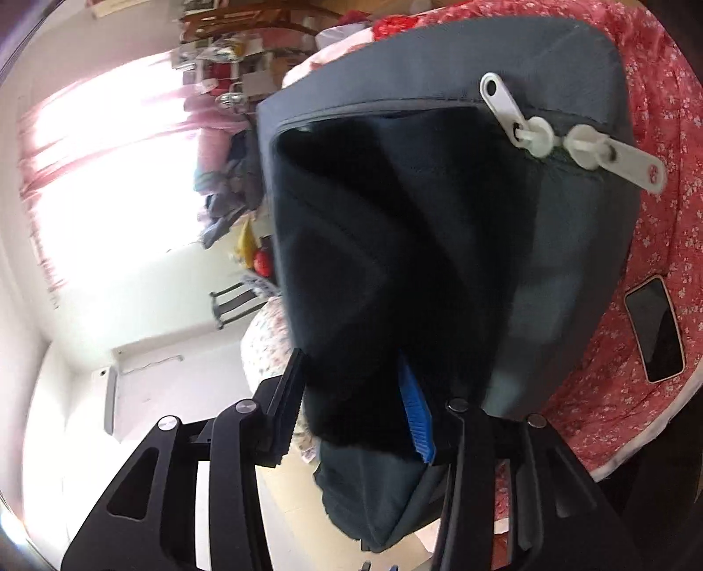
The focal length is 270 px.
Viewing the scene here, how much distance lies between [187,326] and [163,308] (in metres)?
0.327

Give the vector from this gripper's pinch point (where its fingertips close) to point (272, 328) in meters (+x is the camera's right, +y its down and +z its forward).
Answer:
(-0.370, 0.158, 1.086)

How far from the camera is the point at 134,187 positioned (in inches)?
60.20

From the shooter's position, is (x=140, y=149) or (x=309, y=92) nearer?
(x=309, y=92)

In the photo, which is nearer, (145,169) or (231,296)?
(145,169)

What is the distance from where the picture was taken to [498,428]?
6.4 centimetres

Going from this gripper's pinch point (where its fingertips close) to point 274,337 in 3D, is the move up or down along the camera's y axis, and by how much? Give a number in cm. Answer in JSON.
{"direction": "down", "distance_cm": 19.1}

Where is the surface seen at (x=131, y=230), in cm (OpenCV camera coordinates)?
(-185.0, -47.0, 168.0)

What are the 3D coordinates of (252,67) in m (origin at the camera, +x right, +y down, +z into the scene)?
(-0.671, -1.477, 1.297)

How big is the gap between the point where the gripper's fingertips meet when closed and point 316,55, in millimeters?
869

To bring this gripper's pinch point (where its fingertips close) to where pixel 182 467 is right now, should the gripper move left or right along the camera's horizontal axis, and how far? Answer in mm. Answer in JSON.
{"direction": "left", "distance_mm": 48}

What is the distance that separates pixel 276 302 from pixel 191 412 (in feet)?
4.476

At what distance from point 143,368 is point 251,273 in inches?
63.43

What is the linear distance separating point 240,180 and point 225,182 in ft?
0.306

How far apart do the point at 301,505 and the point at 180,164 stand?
250.0 centimetres

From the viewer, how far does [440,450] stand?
2.28 inches

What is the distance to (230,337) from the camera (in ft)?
8.191

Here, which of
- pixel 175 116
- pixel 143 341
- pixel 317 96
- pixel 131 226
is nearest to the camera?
pixel 317 96

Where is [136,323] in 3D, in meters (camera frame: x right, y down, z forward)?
(-2.123, 0.360, 2.035)

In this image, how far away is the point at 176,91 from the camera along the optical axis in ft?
4.409

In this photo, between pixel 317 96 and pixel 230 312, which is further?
pixel 230 312

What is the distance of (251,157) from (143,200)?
119.2 cm

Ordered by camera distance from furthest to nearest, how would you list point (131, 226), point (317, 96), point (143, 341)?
point (143, 341) → point (131, 226) → point (317, 96)

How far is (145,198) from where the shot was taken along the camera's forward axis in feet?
5.354

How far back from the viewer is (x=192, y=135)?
1.610 metres

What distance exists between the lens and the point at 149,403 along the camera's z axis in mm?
1708

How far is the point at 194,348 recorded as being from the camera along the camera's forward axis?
2.330m
